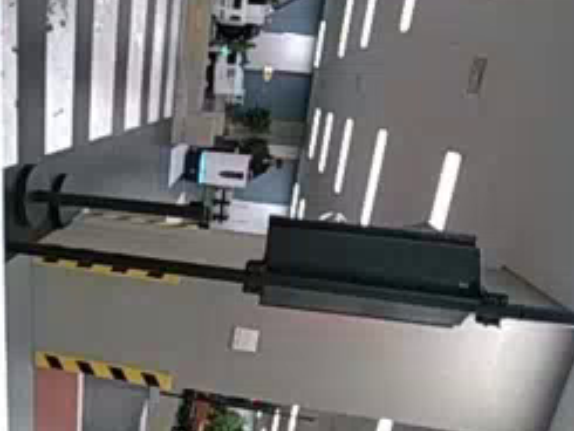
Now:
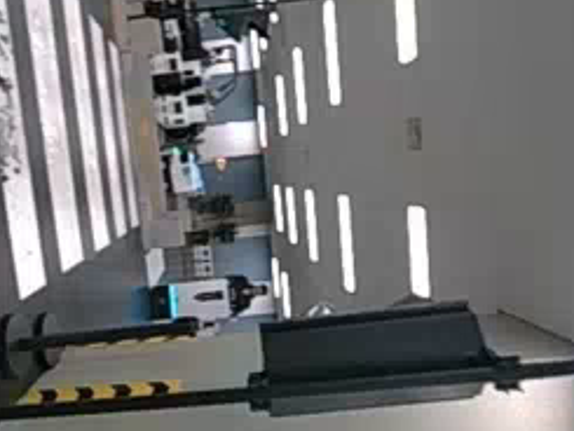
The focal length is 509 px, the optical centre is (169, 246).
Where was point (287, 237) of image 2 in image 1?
[315, 164]
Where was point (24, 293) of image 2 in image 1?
[49, 149]
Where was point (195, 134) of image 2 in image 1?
[248, 37]
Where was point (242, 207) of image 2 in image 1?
[278, 125]
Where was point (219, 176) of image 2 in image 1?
[262, 87]
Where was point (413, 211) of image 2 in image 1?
[451, 158]
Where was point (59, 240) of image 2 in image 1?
[92, 107]
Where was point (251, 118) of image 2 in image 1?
[311, 33]
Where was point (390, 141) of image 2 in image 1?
[448, 80]
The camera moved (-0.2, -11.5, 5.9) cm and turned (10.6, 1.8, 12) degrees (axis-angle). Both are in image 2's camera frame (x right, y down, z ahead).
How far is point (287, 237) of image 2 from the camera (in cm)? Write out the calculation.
Same point in image 1: (315, 164)
Lens distortion: small
With the camera's turn undone = (315, 164) rotated by (-10.6, -1.8, -12) degrees = (286, 232)
Parallax in y = 232 - 237 = -5 px, too small to triangulate
Depth ~ 1003.7 cm
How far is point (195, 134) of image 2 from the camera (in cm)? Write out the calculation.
Same point in image 1: (248, 37)
Lens distortion: small
With the camera's turn undone = (248, 37) rotated by (-10.6, -1.8, -12) degrees = (195, 131)
Parallax in y = 131 - 134 = -3 px, too small to triangulate
Depth ~ 1031.4 cm
